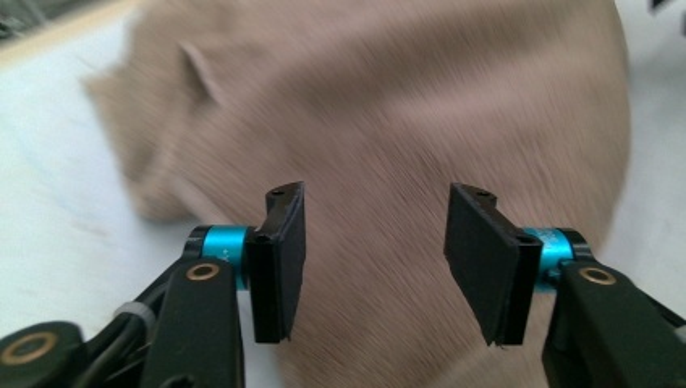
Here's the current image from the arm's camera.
Q1. In this image, is the spot at pixel x=114, y=286 over 0.3 m away from the camera? Answer yes or no.
A1. no

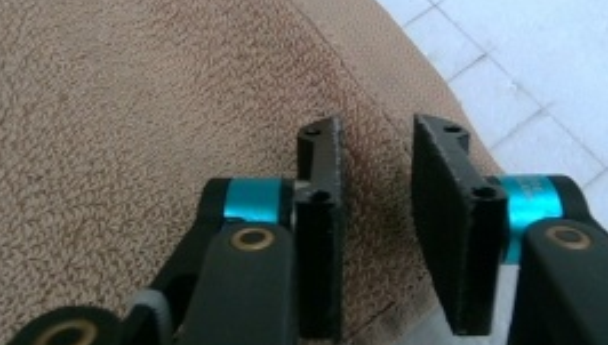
Q2. In this image, is the spot at pixel x=62, y=65 over 0.07 m away from the camera? Answer yes or no.
A2. yes

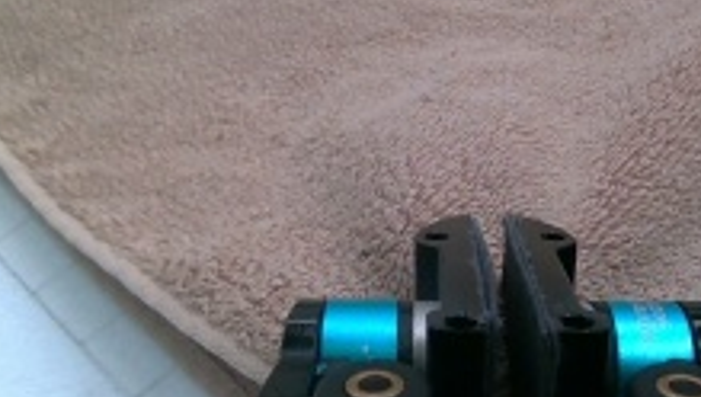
Q3. In this image, is the spot at pixel x=27, y=347 over 0.38 m away from the camera? Answer yes or no.
A3. no

